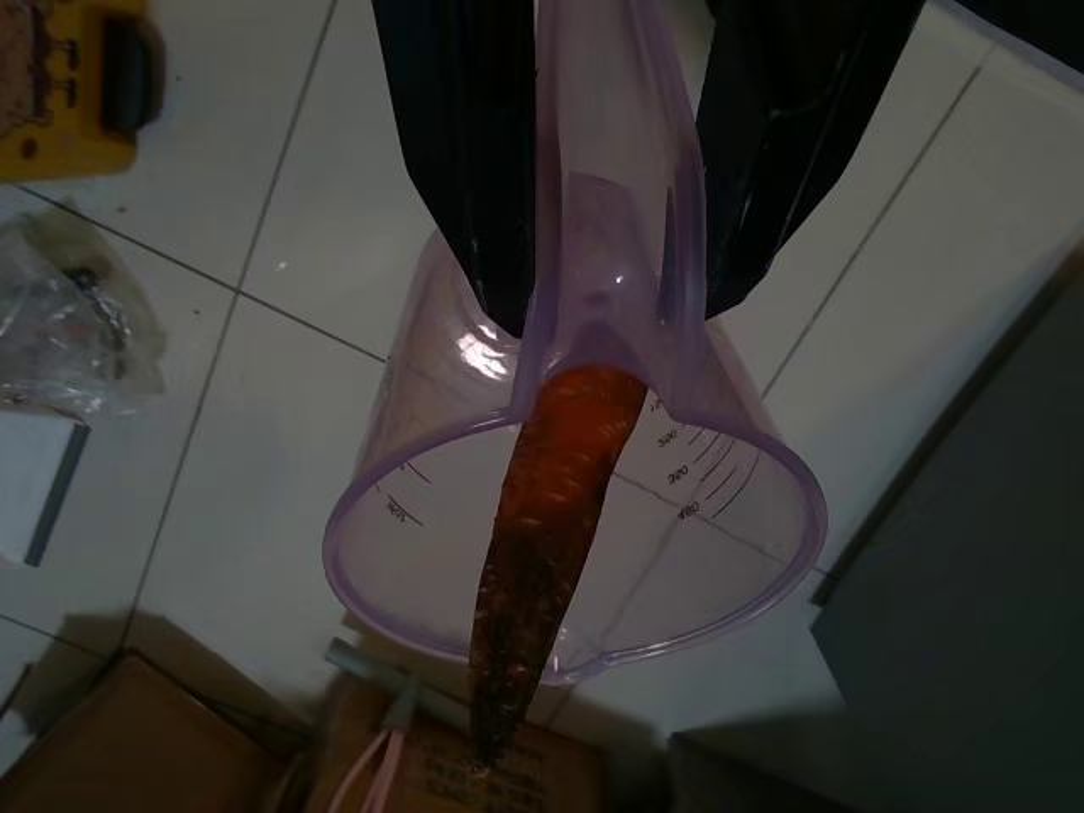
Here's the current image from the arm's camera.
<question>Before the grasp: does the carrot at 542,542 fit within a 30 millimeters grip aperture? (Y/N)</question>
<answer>Y.</answer>
